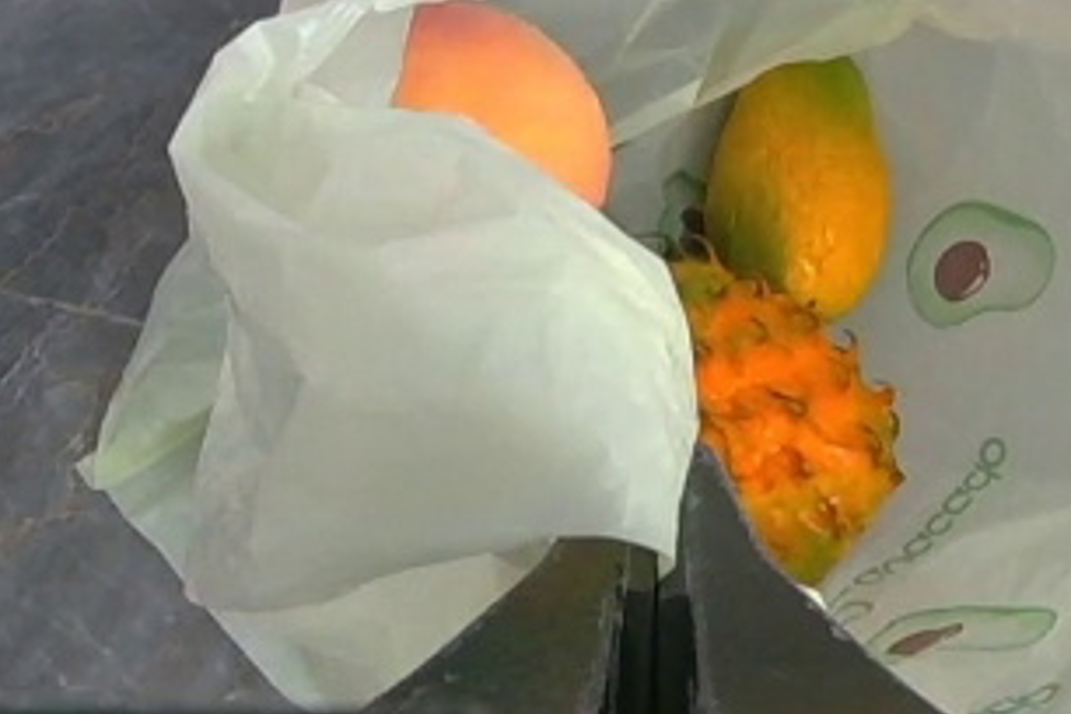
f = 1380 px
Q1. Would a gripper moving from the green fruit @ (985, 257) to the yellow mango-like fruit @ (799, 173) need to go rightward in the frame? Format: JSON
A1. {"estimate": "no"}

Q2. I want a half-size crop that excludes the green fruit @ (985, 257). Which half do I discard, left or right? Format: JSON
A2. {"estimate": "right"}

